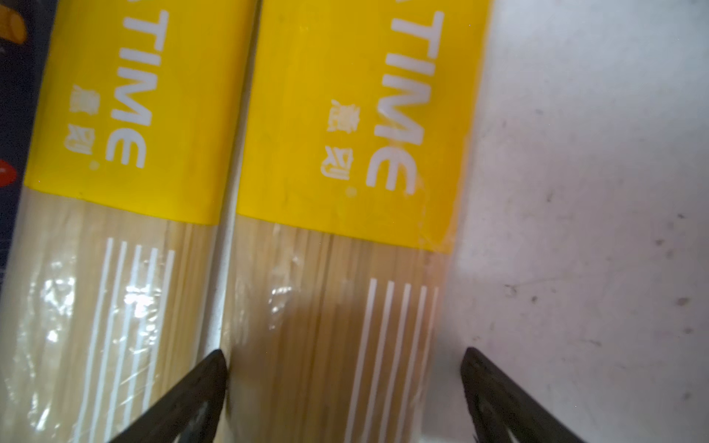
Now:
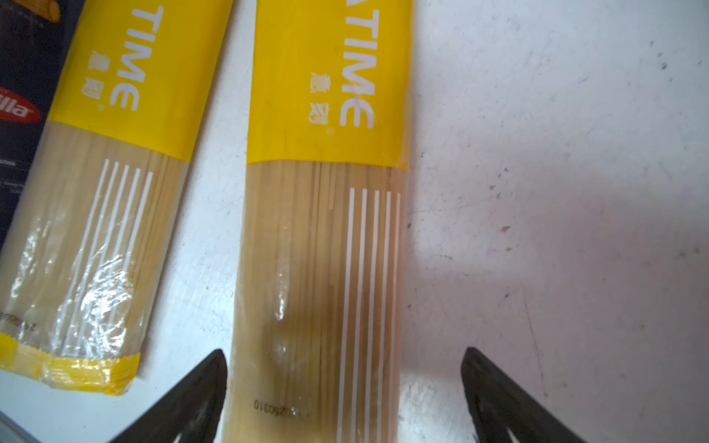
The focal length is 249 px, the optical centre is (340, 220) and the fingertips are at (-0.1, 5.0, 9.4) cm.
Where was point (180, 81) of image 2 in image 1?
[201, 118]
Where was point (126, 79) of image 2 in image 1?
[124, 122]
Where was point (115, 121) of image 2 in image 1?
[115, 183]
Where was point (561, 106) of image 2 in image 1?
out of view
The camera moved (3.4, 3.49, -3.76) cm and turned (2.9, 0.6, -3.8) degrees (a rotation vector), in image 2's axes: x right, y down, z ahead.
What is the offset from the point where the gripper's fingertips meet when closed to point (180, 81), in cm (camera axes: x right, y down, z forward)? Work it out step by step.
Match in image 1: (201, 118)
Lens distortion: small, but non-square pixels can throw off triangulation
Estimated depth ≈ 13.2 cm
Right of the camera ≈ -8.5 cm
Down from the camera ≈ -6.9 cm
Offset = (right, down, depth) - fingertips = (-8.5, -6.9, 13.2) - (-0.1, 5.0, 9.4) = (-8.4, -11.9, 3.8) cm
Would the fingertips close on that exact spot? no
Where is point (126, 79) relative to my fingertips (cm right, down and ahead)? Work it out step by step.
Match in image 1: (124, 122)
Lens distortion: small, but non-square pixels can throw off triangulation
Estimated depth ≈ 12.9 cm
Right of the camera ≈ -11.1 cm
Down from the camera ≈ -6.9 cm
Offset = (right, down, depth) - fingertips = (-11.1, -6.9, 12.9) - (-0.1, 5.0, 9.4) = (-11.0, -11.9, 3.5) cm
Would the fingertips close on that exact spot? no
